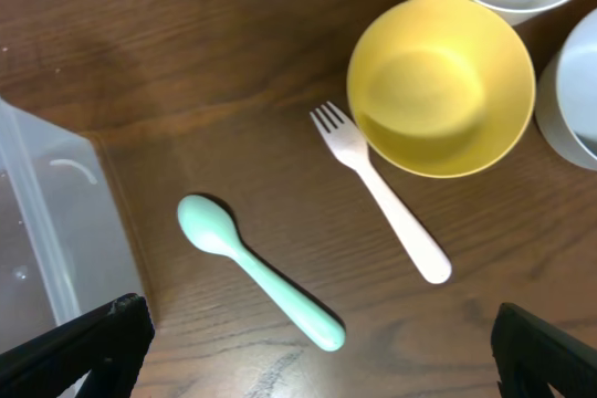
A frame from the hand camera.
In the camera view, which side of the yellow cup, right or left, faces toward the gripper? left
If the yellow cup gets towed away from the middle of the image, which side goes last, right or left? left
